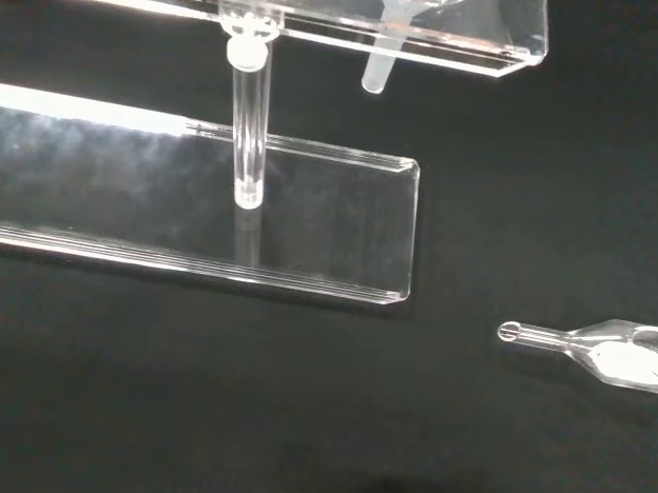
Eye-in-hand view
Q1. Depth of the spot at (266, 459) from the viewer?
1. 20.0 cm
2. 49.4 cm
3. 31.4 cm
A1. 3

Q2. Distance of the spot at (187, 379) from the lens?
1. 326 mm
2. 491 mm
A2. 1

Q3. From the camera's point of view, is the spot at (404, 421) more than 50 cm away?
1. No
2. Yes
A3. 1

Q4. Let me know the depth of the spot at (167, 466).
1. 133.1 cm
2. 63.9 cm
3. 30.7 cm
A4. 3

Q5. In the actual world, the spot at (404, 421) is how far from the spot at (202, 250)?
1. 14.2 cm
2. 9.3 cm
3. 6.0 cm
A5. 1

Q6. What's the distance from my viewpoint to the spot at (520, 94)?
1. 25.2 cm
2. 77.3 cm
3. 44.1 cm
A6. 3

